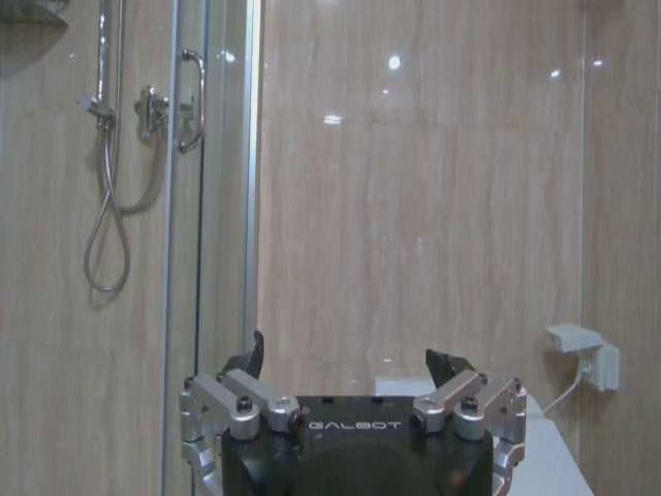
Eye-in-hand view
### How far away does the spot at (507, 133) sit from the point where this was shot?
~106.0 cm

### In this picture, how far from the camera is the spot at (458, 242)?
~104.9 cm

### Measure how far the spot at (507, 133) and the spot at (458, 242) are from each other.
~30.8 cm

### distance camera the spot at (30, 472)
~96.3 cm

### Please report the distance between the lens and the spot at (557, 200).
~104.4 cm

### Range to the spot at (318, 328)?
~101.7 cm

